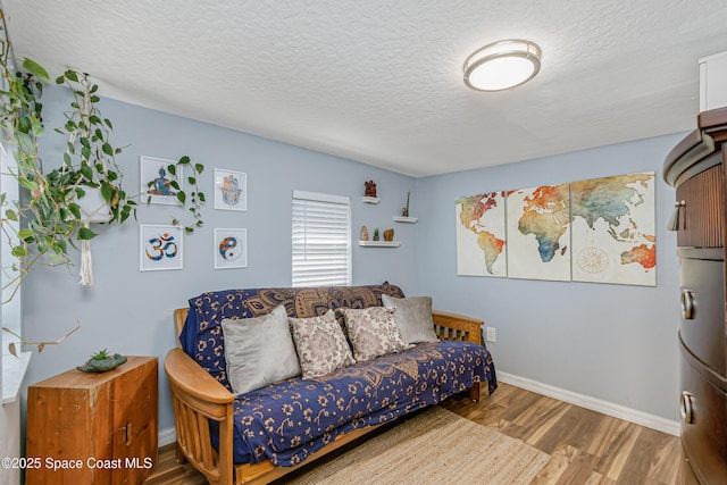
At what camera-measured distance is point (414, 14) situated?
131 cm

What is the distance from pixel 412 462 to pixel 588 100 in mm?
2492

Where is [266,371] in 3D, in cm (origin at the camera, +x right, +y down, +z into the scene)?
(-61, 81, 212)

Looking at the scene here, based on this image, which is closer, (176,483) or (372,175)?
(176,483)

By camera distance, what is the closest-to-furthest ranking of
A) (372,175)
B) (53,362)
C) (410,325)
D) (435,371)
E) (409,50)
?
(409,50)
(53,362)
(435,371)
(410,325)
(372,175)

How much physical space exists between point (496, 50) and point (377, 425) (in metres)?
2.24

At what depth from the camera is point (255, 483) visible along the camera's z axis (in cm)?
174

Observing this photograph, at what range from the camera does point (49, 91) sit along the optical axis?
1913 mm

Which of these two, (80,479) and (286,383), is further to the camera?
(286,383)

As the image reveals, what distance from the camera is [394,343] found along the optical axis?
276 centimetres

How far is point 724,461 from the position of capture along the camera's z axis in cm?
64

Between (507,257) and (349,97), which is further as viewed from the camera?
(507,257)

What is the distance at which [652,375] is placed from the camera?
2623mm

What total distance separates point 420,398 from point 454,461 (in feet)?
1.43

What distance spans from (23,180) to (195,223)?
3.69 ft

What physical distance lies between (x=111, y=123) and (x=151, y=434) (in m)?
1.91

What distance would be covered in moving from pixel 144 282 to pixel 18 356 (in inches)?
27.4

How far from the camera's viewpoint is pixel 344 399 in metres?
2.03

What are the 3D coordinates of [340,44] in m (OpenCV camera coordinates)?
(-0.10, -0.88, 1.51)

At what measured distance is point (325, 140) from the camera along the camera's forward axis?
9.42 feet

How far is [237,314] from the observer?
2.34m

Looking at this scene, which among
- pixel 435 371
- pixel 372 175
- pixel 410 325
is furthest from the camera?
pixel 372 175

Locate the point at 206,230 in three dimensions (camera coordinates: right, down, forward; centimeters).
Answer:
(-116, -9, 249)
